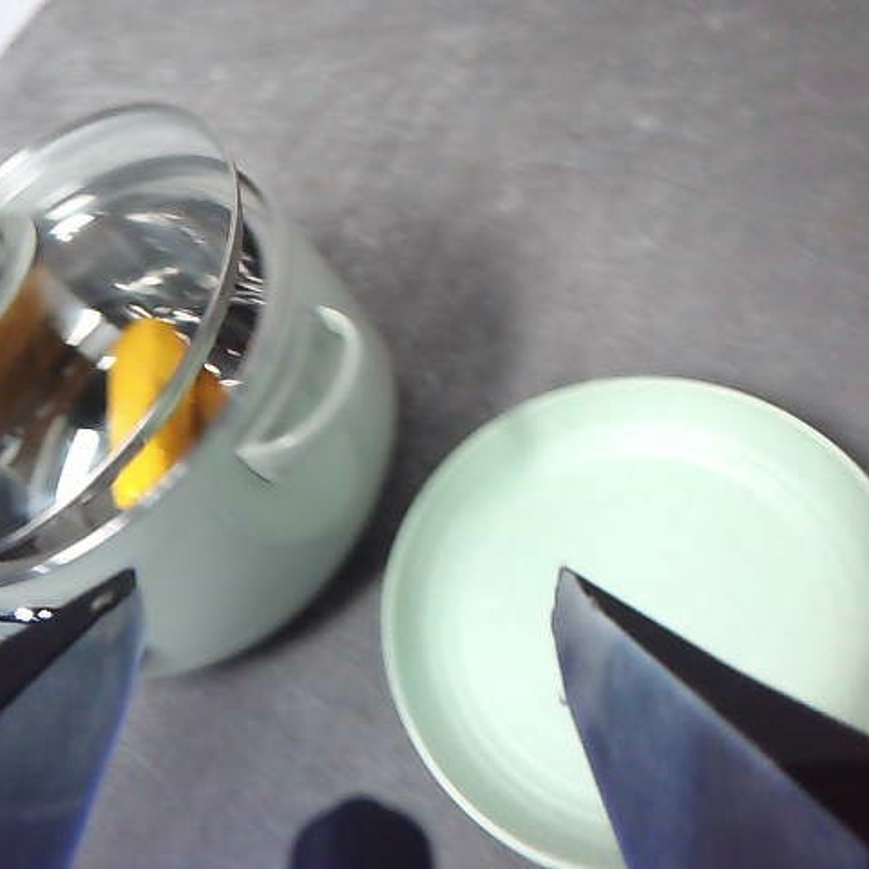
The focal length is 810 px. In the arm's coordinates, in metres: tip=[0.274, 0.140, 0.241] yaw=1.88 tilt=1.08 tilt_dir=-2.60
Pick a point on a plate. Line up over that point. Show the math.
Plate: pixel (683, 493)
Going straight down, the gripper lands at: (577, 855)
Offset right in the image ≈ 0.067 m
Offset up in the image ≈ 0.134 m
Image right, in the arm's axes = (cos(yaw), sin(yaw)) = (cos(1.88), sin(1.88)) = (-0.304, 0.953)
Image up, in the arm's axes = (-sin(yaw), cos(yaw)) = (-0.953, -0.304)
Move = offset right × image right + offset up × image up = 0.067 × (-0.304, 0.953) + 0.134 × (-0.953, -0.304) = (-0.148, 0.023) m
Goal = tip + move = (0.274, 0.140) + (-0.148, 0.023) = (0.126, 0.163) m
Distance to move = √((-0.148)² + 0.023²) = 0.150 m
Lined up already (within 0.02 m)? 0.150 ≥ 0.02, so no
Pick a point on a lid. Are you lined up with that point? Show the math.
Lid: pixel (28, 411)
Going straight down, the gripper lands at: (577, 855)
Offset right in the image ≈ -0.256 m
Offset up in the image ≈ 0.227 m
Image right, in the arm's axes = (cos(yaw), sin(yaw)) = (cos(1.88), sin(1.88)) = (-0.304, 0.953)
Image up, in the arm's axes = (-sin(yaw), cos(yaw)) = (-0.953, -0.304)
Move = offset right × image right + offset up × image up = -0.256 × (-0.304, 0.953) + 0.227 × (-0.953, -0.304) = (-0.139, -0.313) m
Goal = tip + move = (0.274, 0.140) + (-0.139, -0.313) = (0.135, -0.173) m
Distance to move = √((-0.139)² + (-0.313)²) = 0.342 m
Lined up (within 0.02 m)? 0.342 ≥ 0.02, so no
